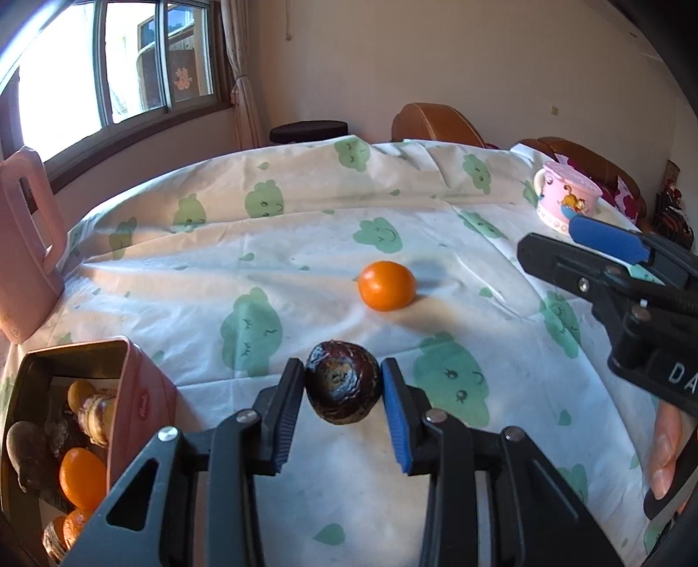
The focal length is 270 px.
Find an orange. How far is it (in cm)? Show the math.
Pixel: (386, 284)
Edge pixels: (359, 291), (415, 279)
Size in the image = √((415 - 359)² + (291 - 279)²) = 57 px
Actual size ≈ 3.8 cm
Distance from the camera = focal length · actual size / size in the image = 270 · 3.8 / 57 = 18.0 cm
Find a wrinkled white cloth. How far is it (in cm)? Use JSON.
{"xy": [226, 264], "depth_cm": 21.6}
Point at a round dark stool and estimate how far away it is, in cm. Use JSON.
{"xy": [309, 131], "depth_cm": 159.7}
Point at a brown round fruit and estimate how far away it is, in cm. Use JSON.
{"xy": [343, 374], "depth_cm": 11.2}
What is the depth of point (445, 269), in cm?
20.8
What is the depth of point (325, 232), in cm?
25.2
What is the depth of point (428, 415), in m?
0.076
